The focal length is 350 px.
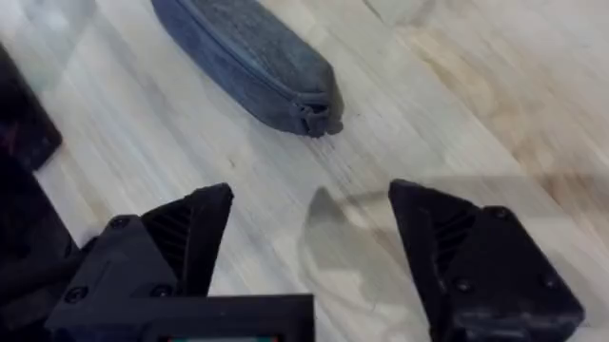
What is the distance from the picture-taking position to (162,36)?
1.318 feet

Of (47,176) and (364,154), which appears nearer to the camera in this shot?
(364,154)

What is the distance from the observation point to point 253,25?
29.6 cm

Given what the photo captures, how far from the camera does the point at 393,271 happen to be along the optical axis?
1.068 ft

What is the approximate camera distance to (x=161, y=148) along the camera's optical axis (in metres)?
0.40

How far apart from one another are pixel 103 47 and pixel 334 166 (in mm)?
326

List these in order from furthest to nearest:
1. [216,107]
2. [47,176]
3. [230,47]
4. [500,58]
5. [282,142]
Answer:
[47,176]
[216,107]
[282,142]
[500,58]
[230,47]

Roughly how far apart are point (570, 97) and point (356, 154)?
7.14 inches

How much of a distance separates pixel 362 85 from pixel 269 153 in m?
0.12

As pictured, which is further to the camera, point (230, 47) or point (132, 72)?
point (132, 72)

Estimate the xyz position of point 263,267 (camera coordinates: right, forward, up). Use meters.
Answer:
(-0.048, 0.366, -0.107)

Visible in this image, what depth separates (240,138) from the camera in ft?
1.22

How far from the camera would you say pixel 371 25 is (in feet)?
1.09

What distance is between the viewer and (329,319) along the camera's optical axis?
34.4 cm

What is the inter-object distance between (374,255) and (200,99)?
24.9 centimetres

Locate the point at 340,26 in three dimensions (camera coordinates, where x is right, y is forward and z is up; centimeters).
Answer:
(3.1, 34.0, 13.7)

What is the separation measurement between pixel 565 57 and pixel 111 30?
1.565ft

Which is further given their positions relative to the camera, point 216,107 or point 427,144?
point 216,107

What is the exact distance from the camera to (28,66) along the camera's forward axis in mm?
465

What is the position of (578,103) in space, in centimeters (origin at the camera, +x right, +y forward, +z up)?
(21.9, 28.2, 5.1)

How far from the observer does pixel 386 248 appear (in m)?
0.33

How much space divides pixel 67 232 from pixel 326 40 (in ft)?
1.34

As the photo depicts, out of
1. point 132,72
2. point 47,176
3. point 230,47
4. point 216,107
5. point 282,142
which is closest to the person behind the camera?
point 230,47
